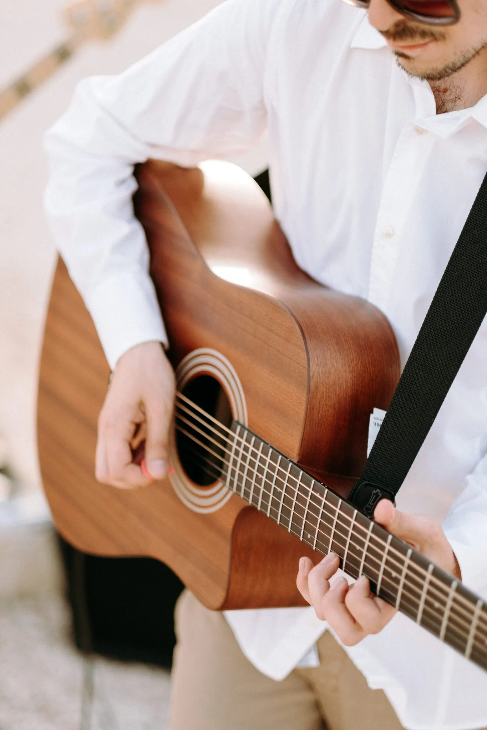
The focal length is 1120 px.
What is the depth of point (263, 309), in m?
1.107
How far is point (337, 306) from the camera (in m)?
1.104
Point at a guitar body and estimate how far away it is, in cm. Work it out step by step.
Pixel: (235, 347)
Endpoints: (184, 581), (249, 179)
Size in pixels = √((249 - 184)² + (581 - 179)²) = 407 px
Actual size ≈ 43.0 cm
Distance = focal length × actual size / size in pixels = 1120 × 43.0 / 407 = 118.3 cm
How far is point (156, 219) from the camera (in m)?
1.276
